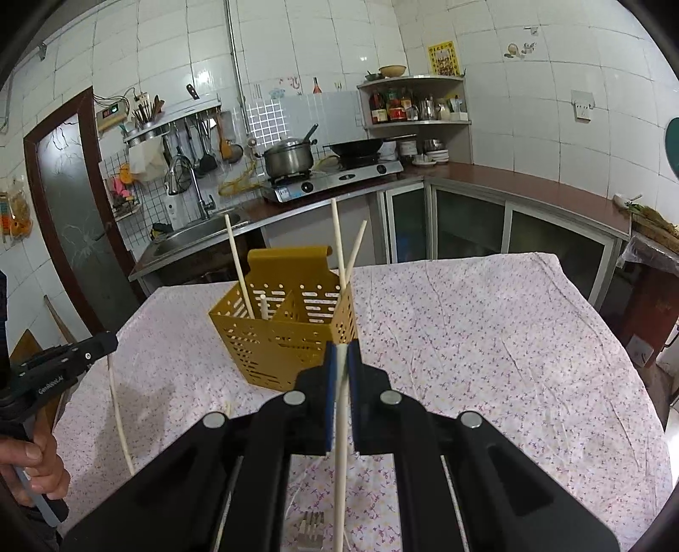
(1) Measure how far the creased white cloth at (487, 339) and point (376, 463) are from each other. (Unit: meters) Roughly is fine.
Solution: Just about 0.2 metres.
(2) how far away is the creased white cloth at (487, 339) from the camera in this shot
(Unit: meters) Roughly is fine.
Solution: The depth is 0.3 metres.
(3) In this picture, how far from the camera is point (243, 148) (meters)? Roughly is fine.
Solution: That's 1.3 metres.
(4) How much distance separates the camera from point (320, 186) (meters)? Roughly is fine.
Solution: I'd estimate 1.1 metres.
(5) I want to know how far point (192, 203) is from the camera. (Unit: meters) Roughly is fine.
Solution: Its depth is about 1.3 metres.
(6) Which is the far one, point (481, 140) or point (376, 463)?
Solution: Point (481, 140) is the farther one.
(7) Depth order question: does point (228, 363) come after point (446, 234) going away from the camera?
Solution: no
